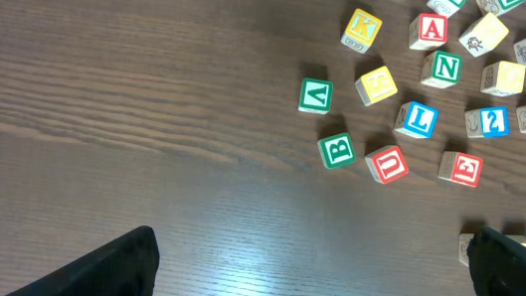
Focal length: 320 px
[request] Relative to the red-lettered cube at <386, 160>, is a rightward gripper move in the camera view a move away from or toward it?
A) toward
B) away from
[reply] A) toward
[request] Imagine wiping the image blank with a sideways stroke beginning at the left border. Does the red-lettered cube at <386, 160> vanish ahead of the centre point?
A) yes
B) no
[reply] B) no
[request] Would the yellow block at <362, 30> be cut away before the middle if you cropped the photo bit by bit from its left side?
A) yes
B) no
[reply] B) no
